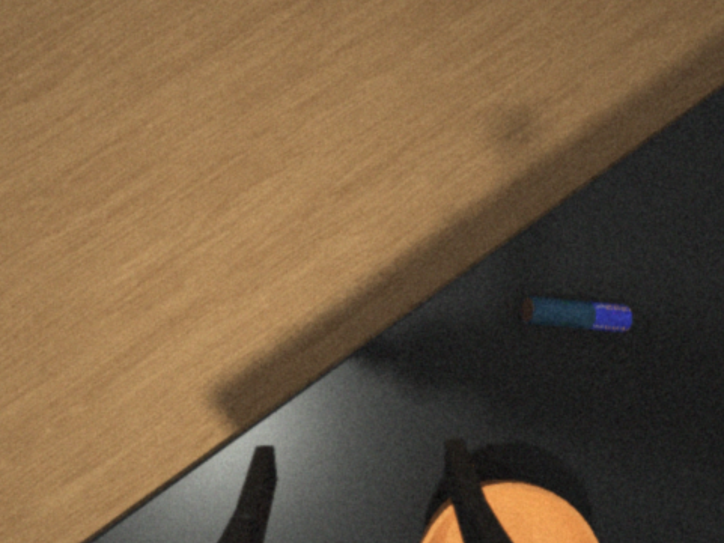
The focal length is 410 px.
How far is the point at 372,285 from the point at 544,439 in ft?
2.24

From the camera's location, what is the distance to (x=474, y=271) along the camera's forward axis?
0.914 ft

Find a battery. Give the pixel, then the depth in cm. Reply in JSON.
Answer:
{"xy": [577, 313], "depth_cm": 26.1}

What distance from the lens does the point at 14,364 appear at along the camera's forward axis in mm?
895

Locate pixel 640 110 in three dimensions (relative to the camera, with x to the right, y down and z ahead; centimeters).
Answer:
(68.6, -39.6, 100.6)

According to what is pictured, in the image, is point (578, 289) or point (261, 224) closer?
point (578, 289)

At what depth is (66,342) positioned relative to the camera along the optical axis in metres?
0.90

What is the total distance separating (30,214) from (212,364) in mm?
534

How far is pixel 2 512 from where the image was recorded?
871mm

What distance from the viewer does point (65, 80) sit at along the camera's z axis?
3.112 feet

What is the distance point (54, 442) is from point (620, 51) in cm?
160.8

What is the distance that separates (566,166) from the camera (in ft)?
3.24

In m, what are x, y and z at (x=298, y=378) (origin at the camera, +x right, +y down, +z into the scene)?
(-0.143, 0.242, 0.920)

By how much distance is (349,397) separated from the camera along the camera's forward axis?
268mm

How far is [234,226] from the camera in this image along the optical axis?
94.0 cm

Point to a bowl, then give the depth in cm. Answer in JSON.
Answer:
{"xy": [524, 521], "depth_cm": 26.3}

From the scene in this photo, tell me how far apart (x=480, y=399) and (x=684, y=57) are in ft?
3.98

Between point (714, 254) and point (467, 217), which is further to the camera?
point (467, 217)
